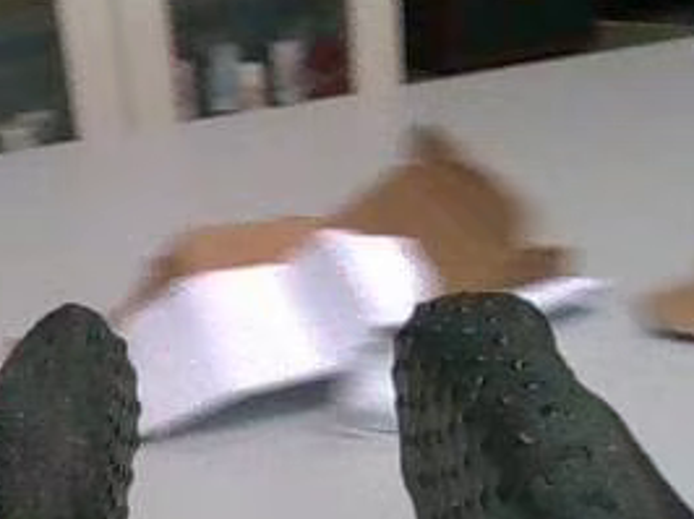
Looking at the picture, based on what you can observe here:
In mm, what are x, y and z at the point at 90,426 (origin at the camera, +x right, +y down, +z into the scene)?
(-20, 13, 79)

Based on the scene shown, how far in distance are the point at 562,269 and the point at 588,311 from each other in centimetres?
2.4

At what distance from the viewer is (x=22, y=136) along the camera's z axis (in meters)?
1.18

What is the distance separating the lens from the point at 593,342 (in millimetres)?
448

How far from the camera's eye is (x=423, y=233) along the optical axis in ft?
1.47

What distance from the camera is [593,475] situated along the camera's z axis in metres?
0.07

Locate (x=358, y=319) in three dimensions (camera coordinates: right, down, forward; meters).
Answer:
(0.003, 0.023, 0.405)

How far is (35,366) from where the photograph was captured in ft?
0.28

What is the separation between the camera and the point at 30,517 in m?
0.07

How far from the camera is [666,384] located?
1.358 feet

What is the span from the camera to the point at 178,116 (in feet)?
4.10

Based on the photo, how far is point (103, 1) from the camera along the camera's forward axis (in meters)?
1.17

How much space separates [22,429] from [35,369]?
11 mm

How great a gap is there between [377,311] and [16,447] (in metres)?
0.33

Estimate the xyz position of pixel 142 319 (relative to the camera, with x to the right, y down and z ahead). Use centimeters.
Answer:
(-8.3, 2.4, 42.1)
